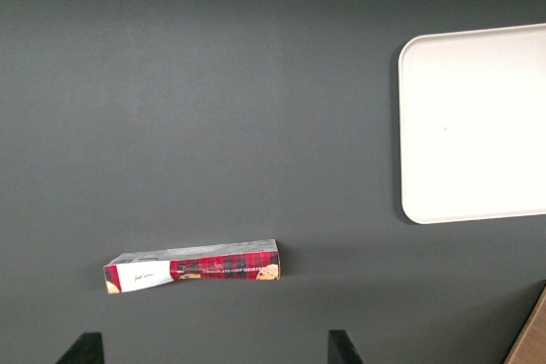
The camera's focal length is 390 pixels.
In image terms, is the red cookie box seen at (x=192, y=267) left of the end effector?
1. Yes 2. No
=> 1. Yes
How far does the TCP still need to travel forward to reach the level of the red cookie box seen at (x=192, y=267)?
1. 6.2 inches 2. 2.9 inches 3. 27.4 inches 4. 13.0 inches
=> 4. 13.0 inches
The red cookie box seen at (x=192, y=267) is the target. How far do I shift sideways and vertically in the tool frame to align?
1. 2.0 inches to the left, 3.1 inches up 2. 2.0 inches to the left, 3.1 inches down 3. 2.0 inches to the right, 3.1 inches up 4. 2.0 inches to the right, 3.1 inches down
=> 2. 2.0 inches to the left, 3.1 inches down
